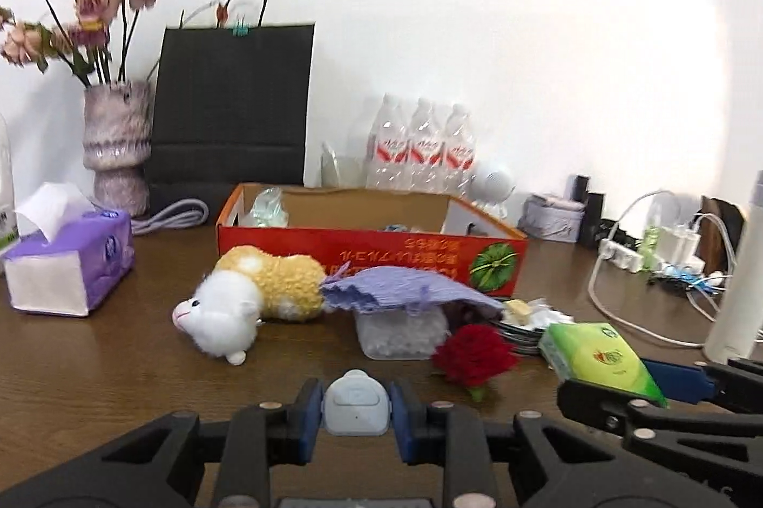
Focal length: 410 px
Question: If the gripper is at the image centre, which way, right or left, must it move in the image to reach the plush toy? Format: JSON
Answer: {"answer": "left"}

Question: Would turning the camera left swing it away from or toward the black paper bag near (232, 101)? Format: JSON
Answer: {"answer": "toward"}

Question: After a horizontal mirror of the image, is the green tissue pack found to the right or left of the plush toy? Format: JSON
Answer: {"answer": "left"}

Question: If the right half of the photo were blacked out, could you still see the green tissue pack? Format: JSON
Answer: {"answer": "no"}

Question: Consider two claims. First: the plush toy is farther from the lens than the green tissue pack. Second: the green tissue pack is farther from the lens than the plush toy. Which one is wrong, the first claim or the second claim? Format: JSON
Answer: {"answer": "the second claim"}

